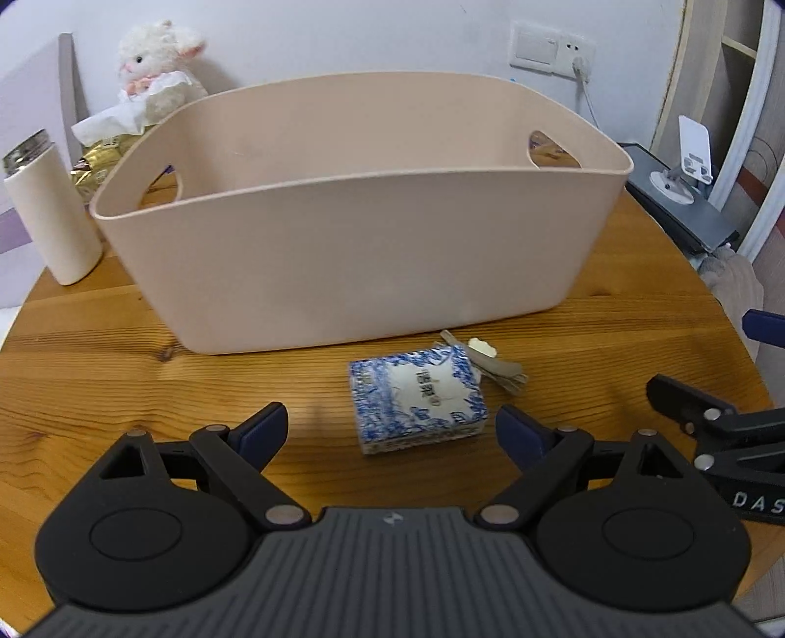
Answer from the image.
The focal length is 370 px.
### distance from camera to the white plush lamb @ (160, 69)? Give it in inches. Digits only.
13.8

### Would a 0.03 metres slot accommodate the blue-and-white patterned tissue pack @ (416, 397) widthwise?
no

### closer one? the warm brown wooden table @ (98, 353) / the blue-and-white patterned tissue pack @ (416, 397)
blue-and-white patterned tissue pack

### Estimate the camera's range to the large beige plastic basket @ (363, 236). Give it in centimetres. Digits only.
14.9

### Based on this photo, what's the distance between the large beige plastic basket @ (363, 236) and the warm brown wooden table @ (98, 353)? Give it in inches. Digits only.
9.2

